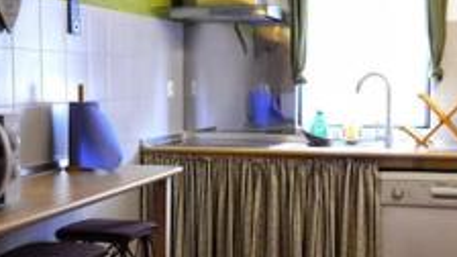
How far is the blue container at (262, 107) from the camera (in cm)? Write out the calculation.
Edges: (261, 84), (261, 129)
Real size ~ 23.7 cm
Apparent size = 129 - 84 = 45 px
Focal length ~ 820 px
Distance = focal length * real size / apparent size = 820 * 23.7 / 45 = 431.9 cm
